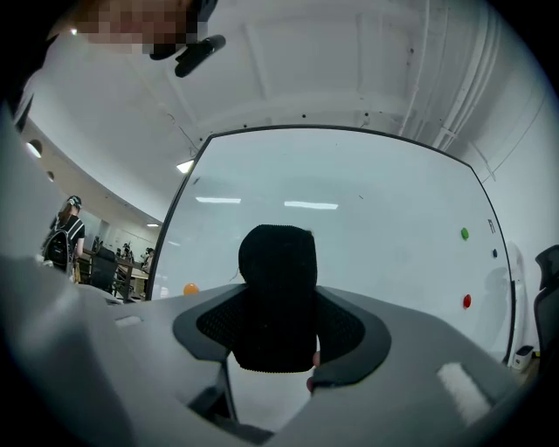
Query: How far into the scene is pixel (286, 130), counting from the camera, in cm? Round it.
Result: 35 cm
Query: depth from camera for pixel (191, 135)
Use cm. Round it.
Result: 216 cm
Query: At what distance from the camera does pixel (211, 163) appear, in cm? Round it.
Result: 31 cm
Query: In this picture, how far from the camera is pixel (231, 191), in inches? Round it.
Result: 10 in
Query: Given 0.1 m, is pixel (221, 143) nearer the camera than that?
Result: no
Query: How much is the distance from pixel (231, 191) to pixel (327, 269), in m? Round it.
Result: 0.24 m
